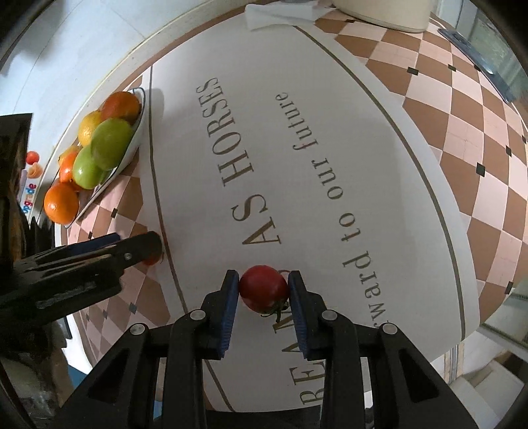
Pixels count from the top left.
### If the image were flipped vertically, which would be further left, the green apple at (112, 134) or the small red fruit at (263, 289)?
the green apple

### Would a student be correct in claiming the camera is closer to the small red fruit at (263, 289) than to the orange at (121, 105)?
yes

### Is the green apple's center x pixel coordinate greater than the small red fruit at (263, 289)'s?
no

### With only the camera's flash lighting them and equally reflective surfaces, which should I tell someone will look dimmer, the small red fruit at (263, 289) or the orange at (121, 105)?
the orange

